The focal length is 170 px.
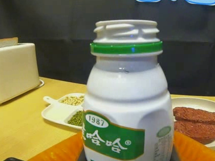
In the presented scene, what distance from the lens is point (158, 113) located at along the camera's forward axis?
0.251ft

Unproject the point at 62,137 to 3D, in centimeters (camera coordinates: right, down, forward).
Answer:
(-8.7, 12.5, 29.5)

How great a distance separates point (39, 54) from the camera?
81.4cm

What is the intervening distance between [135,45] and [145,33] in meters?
0.010

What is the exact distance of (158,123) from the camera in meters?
0.077

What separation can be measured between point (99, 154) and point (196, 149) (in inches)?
2.57

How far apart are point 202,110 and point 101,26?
1.155ft

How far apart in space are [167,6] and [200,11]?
0.451ft

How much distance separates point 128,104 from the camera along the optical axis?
0.246 feet

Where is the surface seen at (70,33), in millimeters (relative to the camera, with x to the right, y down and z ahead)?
(-173, -243, 732)

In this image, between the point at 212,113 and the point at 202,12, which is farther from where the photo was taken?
the point at 202,12

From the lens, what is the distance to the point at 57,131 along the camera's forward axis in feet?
1.031

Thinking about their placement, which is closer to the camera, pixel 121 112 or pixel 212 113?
pixel 121 112

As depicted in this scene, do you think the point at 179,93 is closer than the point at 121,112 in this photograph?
No

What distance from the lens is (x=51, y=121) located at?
34.6 centimetres

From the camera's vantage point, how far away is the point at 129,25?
2.91 inches

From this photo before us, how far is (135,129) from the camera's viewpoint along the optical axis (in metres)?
0.074
